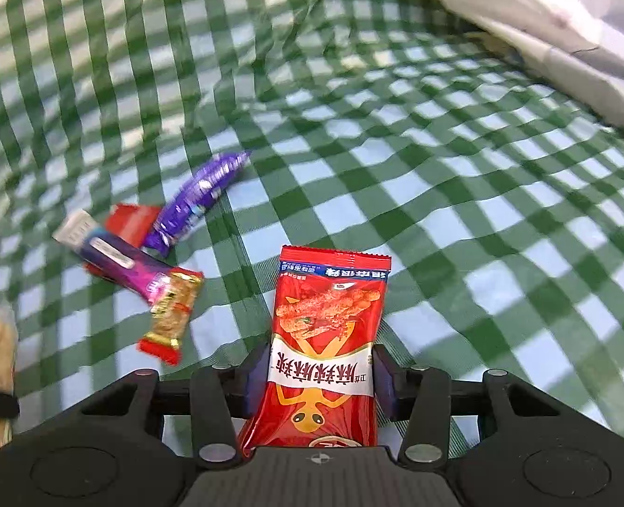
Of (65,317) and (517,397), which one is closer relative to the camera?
(517,397)

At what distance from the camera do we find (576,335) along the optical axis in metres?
0.171

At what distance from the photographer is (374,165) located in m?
0.299

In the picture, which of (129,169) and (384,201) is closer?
(384,201)

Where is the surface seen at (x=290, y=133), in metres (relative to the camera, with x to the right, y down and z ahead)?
(-0.023, -0.126, 0.354)

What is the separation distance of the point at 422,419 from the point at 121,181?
38.4cm

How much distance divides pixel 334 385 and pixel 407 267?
114 mm

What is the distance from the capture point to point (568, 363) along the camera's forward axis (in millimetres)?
161

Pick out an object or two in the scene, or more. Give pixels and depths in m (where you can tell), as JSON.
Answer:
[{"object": "white crumpled sheet", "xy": [582, 34]}, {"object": "red spicy-stick packet", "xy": [327, 344], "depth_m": 0.144}]

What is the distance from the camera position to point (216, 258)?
0.829 feet

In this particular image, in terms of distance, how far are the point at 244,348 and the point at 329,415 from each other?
0.089 m

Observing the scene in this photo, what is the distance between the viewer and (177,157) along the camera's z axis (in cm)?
35.7

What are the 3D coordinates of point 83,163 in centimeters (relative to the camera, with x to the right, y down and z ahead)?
(-30.8, -12.4, 38.9)

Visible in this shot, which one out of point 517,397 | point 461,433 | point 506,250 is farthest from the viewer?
point 506,250

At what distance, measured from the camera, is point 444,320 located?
19.1 cm

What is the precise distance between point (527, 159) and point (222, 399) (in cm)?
34.5

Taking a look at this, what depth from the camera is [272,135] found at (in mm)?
356

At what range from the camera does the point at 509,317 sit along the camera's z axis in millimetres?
188
